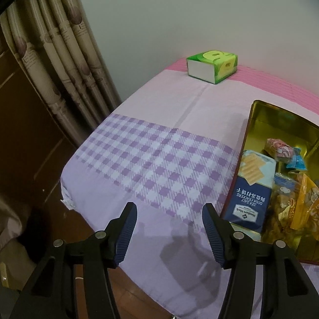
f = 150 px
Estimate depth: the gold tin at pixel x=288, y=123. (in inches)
7.6 inches.
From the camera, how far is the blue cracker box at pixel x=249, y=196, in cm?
14.3 centimeters.
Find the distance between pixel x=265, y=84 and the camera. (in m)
0.309 meters.
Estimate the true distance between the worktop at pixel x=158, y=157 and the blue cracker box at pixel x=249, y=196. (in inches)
5.6 inches.
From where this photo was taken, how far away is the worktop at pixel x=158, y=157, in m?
0.233 meters.
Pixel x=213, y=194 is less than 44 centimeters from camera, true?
Yes.
